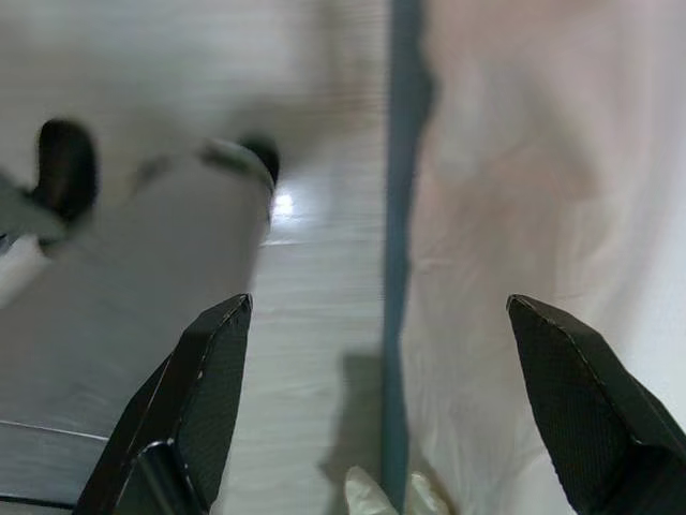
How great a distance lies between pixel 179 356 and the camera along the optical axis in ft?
0.266

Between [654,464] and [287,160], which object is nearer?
[654,464]

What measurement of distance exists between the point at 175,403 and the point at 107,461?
1.2cm

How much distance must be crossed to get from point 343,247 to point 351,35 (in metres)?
0.285

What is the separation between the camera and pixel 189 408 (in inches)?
2.83

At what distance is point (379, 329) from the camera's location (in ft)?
2.306

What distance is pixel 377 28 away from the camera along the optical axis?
0.564 meters

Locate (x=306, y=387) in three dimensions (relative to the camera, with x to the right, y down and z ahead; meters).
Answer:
(-0.067, 0.240, 0.765)

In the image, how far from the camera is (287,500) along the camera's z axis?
0.862 metres

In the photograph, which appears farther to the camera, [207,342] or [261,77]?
[261,77]

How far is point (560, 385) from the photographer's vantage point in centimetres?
8.7

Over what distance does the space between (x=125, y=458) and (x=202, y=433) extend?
1.4cm

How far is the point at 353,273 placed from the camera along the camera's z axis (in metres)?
0.651

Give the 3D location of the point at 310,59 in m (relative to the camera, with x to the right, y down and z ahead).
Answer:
(-0.043, -0.251, 0.561)

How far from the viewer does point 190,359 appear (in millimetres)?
80

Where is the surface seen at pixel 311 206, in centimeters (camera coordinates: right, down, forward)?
(-4.6, -6.5, 61.4)

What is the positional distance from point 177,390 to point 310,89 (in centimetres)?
55.0

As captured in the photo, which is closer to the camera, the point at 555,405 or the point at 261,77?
the point at 555,405

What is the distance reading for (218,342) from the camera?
0.087 m

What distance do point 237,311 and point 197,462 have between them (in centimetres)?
3.5
